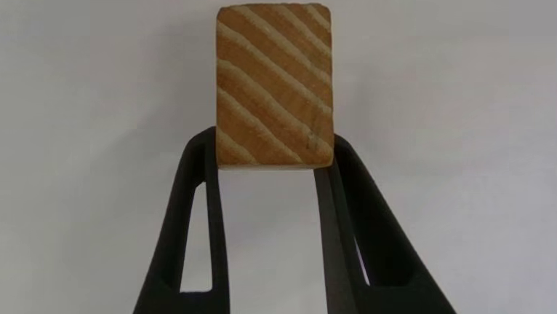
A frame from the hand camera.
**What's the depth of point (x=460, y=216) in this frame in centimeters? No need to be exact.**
approximately 20 centimetres

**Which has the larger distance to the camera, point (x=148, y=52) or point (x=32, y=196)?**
point (x=32, y=196)

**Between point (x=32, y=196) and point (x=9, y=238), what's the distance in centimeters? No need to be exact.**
approximately 3 centimetres

